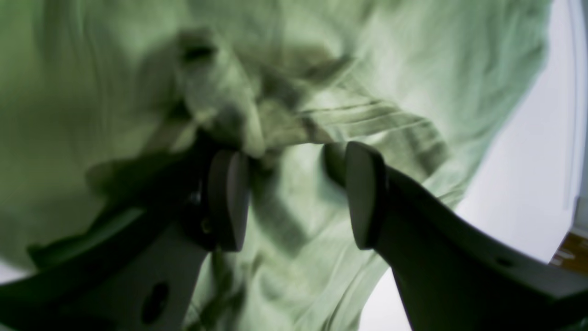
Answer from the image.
Operator: Find the distance between the surface at (x=157, y=46) and the camera. (Unit: millimetres)
Robot: ~95 mm.
Operator: What's the distance to the surface at (x=418, y=163) from the camera position, in millimetres?
Robot: ~164 mm.
Operator: Less than 320 mm between the lens and the surface at (x=373, y=14)? Reply YES or NO.
Robot: YES.
Operator: The surface at (x=341, y=54) — depth, in millimetres?
Robot: ~135 mm.
Operator: I need the actual distance from the surface at (x=6, y=138) to the surface at (x=157, y=46), not the on-screen one. (Unit: millimetres)
Robot: ~59 mm.
Operator: What distance is the surface at (x=118, y=155) from the camera at, in millimetres?
Robot: ~100 mm.
Operator: If I'm looking through this camera, how far away is the surface at (x=59, y=104), in millimetres?
Robot: ~86 mm.
